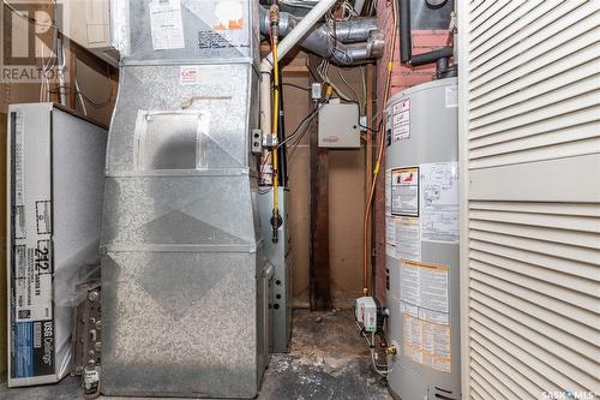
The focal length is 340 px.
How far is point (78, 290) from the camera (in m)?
1.536
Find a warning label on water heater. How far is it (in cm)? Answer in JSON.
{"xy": [426, 314], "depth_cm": 123.0}
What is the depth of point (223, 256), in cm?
135.9
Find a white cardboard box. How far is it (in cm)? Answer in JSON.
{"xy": [48, 233], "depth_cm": 146.6}
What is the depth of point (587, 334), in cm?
73.7
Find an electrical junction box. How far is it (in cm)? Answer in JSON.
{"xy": [339, 125], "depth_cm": 204.3}
